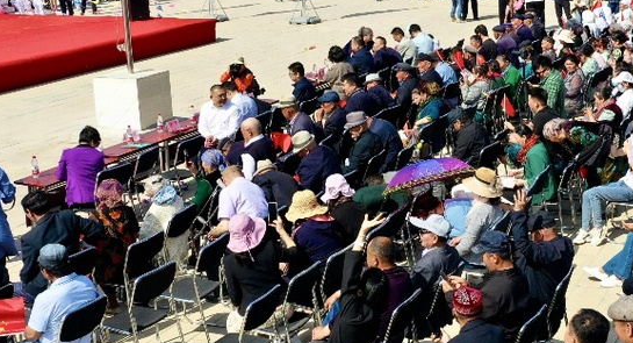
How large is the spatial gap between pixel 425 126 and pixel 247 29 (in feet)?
47.3

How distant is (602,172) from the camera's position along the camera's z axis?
9396 millimetres

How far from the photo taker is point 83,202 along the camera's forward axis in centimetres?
930

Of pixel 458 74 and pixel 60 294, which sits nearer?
pixel 60 294

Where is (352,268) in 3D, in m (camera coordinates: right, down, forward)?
(0.22, 0.58, 6.09)

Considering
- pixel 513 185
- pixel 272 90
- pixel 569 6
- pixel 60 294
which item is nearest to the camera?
pixel 60 294

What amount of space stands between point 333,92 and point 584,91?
310 centimetres

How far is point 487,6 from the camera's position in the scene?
28.6 m

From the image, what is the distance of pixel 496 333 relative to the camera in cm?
514

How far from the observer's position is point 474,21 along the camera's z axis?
25.3 metres

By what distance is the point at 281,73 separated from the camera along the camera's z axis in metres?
18.6

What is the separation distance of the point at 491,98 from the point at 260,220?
5997mm

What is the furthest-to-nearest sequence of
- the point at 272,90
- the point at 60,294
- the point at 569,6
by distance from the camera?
the point at 569,6 → the point at 272,90 → the point at 60,294

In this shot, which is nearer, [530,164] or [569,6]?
[530,164]

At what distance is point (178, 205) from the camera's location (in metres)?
8.58

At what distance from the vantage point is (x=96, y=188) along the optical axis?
8138mm

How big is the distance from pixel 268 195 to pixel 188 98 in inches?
334

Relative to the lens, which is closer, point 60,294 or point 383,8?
point 60,294

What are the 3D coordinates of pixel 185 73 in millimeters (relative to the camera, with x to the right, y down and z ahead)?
(-2406, -1820, 19159)

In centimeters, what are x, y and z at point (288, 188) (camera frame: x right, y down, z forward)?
(-22, 14, 852)

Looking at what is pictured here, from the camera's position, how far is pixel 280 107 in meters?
11.8

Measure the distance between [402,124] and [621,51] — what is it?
3.40 metres

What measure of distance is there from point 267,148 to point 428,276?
3191 millimetres
